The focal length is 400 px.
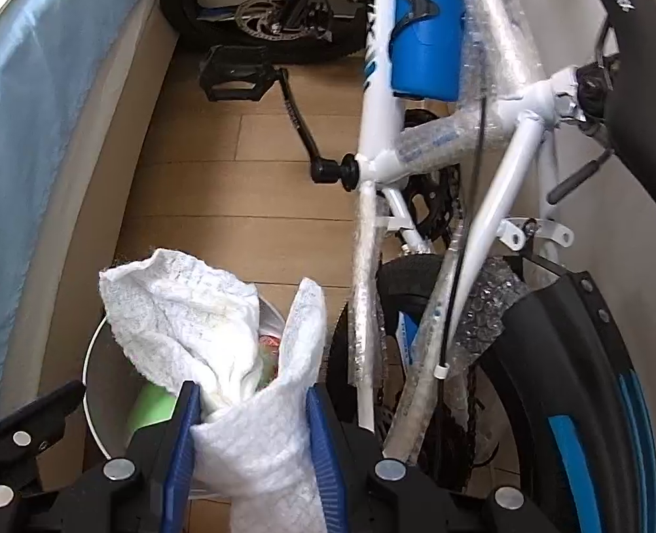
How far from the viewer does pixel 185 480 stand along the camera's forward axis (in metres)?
0.078

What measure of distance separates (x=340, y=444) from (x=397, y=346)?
0.351 m

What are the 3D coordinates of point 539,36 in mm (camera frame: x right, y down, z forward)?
(266, -271, 377)

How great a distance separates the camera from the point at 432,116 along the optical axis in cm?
42.2

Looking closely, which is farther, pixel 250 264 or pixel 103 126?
pixel 250 264

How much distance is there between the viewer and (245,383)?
0.379 feet

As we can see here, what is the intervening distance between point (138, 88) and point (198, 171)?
0.689ft

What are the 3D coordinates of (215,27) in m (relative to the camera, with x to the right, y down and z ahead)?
(-0.200, -0.479, 0.679)

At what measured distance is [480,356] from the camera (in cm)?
28.6

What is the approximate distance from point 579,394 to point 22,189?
481mm

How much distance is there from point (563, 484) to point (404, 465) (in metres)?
0.195

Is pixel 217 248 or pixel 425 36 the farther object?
pixel 217 248

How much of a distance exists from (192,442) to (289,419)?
0.089ft

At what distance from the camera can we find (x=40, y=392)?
0.347 m

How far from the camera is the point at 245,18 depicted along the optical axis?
2.078ft

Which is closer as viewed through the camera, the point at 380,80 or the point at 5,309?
the point at 5,309

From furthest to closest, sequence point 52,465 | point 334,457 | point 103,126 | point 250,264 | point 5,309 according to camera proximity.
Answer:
1. point 250,264
2. point 103,126
3. point 52,465
4. point 5,309
5. point 334,457

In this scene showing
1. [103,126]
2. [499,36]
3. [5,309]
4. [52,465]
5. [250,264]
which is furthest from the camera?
[250,264]

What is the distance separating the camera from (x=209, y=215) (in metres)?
0.701

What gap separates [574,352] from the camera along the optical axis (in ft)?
0.646

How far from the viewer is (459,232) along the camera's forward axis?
0.253 metres

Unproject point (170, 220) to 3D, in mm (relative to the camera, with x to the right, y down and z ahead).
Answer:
(-285, -88, 696)
